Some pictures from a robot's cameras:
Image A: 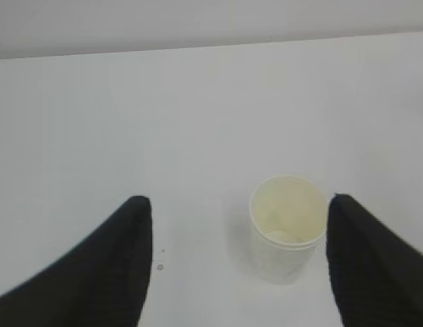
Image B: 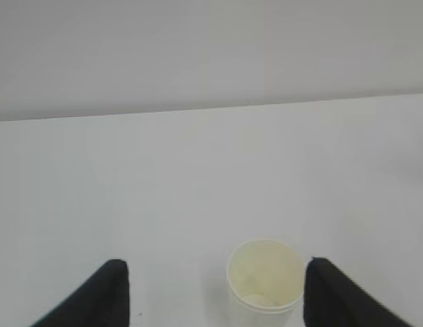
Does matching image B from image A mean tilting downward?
No

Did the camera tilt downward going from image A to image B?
No

